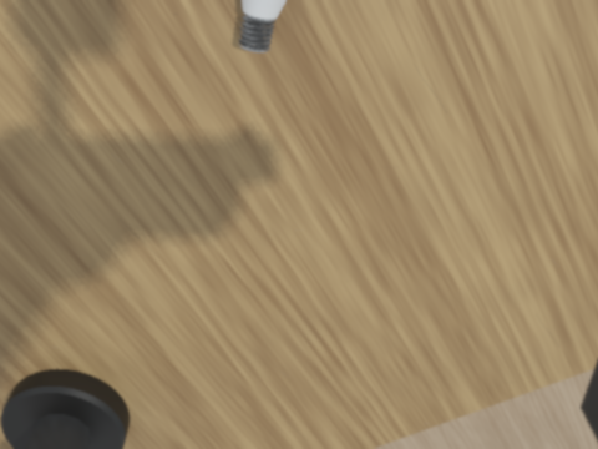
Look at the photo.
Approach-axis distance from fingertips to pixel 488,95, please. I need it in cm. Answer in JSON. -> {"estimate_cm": 26.6}
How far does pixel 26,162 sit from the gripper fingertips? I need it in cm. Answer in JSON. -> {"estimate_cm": 32.2}
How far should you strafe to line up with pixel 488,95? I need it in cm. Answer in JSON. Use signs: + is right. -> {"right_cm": 11.9}
